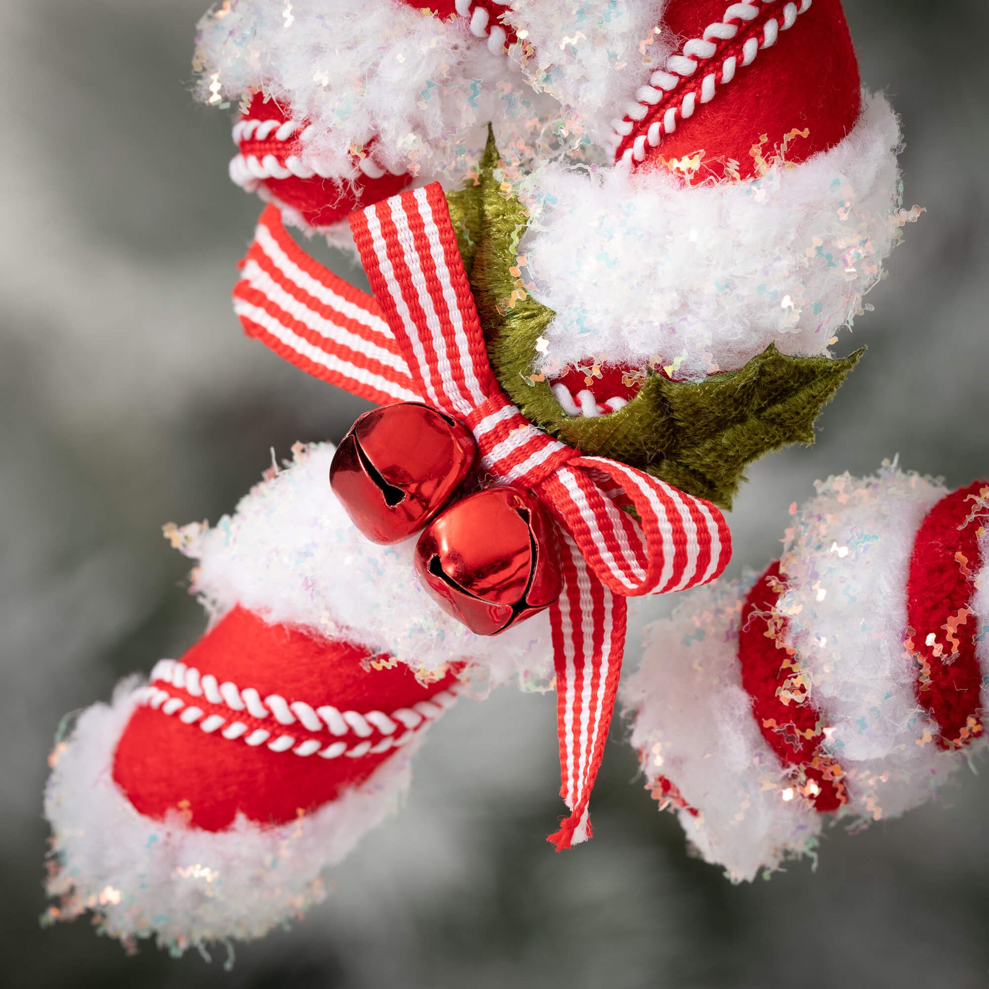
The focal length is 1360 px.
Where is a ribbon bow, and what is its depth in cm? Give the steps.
Location: (512, 445)
Edge pixels: (269, 208), (620, 668)
Apparent size = sqrt((620 - 269)**2 + (668 - 208)**2) = 579 px
Actual size ~ 7.9 cm
Depth = focal length * actual size / apparent size = 1360 * 7.9 / 579 = 18.6 cm
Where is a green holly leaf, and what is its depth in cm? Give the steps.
Location: (660, 407)
Edge pixels: (447, 200), (768, 452)
Apparent size = sqrt((768 - 447)**2 + (452 - 200)**2) = 408 px
Actual size ~ 5.4 cm
Depth = focal length * actual size / apparent size = 1360 * 5.4 / 408 = 18.0 cm
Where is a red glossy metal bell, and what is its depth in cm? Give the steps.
Location: (491, 559)
Edge pixels: (445, 610), (540, 504)
Apparent size = sqrt((540 - 445)**2 + (610 - 504)**2) = 142 px
Actual size ~ 1.9 cm
Depth = focal length * actual size / apparent size = 1360 * 1.9 / 142 = 18.2 cm
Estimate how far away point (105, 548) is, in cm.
25.7
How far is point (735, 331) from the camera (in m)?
0.17
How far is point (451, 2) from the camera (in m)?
0.18
